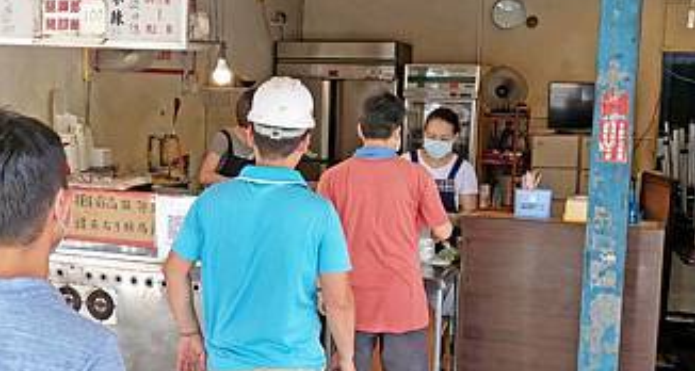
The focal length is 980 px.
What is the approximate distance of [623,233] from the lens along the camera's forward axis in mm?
3807

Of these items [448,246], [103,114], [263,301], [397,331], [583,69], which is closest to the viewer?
[263,301]

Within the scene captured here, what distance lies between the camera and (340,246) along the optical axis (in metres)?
3.09

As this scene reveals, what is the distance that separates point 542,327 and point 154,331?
1.89m

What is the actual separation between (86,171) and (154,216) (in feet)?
6.79

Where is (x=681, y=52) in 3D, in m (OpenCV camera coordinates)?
(3.28, -1.31, 10.00)

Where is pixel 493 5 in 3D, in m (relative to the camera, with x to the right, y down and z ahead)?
(1.54, -1.90, 10.59)

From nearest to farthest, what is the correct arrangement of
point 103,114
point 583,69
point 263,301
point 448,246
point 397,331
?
1. point 263,301
2. point 397,331
3. point 448,246
4. point 103,114
5. point 583,69

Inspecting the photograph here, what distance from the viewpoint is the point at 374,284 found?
4104mm

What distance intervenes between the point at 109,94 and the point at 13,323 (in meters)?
6.15

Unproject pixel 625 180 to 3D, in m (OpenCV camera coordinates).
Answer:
(1.04, -0.02, 3.79)

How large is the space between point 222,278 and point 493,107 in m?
7.61

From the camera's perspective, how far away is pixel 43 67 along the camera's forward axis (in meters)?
6.29

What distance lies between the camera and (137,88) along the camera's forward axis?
315 inches

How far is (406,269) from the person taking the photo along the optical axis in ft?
13.6

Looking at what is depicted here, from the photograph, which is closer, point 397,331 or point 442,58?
point 397,331

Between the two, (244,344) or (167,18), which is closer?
(244,344)

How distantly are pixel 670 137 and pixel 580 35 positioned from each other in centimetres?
167

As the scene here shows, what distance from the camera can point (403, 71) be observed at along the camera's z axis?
10415 mm

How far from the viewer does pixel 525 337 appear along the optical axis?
16.0ft

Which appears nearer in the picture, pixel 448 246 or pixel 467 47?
pixel 448 246

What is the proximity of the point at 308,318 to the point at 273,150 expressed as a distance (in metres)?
0.54

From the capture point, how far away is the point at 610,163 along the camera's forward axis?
3.79m
